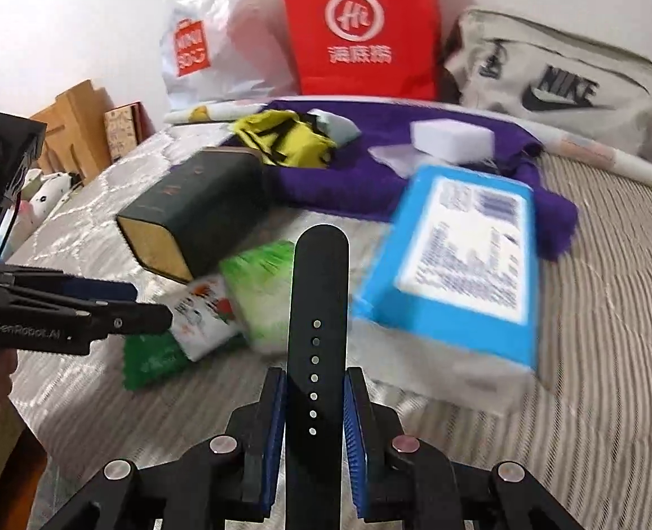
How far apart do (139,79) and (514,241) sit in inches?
38.63

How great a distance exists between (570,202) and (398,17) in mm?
367

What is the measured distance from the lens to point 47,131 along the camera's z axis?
902mm

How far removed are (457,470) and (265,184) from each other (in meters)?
0.282

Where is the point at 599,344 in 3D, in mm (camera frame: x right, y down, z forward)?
(194, 51, 183)

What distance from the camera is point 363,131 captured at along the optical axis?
432mm

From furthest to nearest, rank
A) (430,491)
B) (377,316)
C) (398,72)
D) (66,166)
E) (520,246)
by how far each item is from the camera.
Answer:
1. (66,166)
2. (398,72)
3. (520,246)
4. (377,316)
5. (430,491)

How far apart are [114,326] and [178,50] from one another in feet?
1.835

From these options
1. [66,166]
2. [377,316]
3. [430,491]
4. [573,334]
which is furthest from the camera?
[66,166]

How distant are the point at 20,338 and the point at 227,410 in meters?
0.124

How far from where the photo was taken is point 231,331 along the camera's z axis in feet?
0.713

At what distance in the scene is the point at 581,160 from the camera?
361mm

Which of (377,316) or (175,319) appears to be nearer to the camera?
(377,316)

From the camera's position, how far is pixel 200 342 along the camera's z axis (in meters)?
0.211

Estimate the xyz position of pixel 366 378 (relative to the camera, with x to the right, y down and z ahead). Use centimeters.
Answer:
(2.3, 6.5, 19.1)

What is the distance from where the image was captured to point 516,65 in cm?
36.8

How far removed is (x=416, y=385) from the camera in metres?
0.173

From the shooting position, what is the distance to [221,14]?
0.433 meters

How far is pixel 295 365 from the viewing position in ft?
0.369

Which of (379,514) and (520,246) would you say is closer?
(379,514)

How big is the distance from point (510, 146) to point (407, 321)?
0.293 metres

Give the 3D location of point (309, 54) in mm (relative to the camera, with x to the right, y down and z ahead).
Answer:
(-24, -349, 499)

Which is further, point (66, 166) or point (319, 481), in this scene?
point (66, 166)
